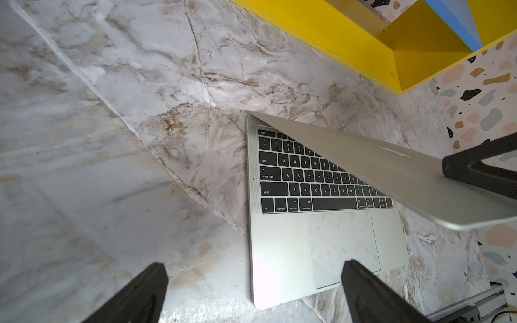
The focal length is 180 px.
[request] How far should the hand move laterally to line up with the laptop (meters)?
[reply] right: 0.110m
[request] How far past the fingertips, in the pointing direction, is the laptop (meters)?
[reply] about 0.177m
